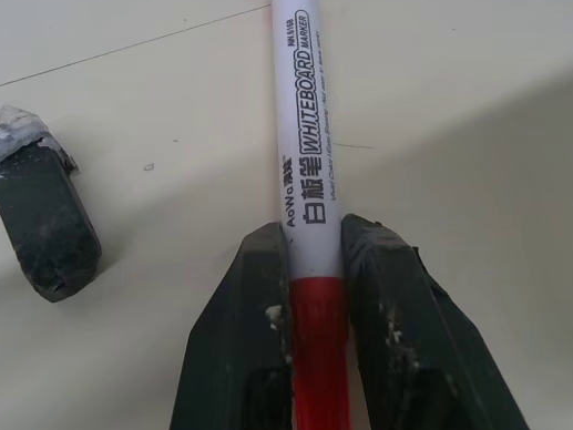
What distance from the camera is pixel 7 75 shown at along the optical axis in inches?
4.99

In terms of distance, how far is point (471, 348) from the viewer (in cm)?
6.5

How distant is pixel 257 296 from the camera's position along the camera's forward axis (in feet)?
0.229

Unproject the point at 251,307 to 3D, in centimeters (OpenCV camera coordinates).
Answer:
(-0.5, 1.4, 6.8)

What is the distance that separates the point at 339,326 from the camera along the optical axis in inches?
3.53

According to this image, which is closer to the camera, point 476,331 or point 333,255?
point 476,331

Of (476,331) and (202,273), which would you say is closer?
(476,331)

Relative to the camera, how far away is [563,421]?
0.314 ft

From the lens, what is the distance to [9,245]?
0.104 meters

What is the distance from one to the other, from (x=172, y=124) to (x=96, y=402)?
71 mm

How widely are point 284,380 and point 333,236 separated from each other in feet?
0.134

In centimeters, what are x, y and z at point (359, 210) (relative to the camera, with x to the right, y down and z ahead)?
(1.8, -0.1, 11.0)

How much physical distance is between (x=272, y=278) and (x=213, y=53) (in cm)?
8.5

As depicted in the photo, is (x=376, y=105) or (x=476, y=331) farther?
(x=376, y=105)

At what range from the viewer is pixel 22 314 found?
9.7 cm

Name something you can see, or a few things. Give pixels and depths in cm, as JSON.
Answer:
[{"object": "marker", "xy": [307, 153], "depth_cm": 10.4}]

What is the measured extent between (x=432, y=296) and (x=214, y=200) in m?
0.060

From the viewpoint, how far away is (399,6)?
0.147 m
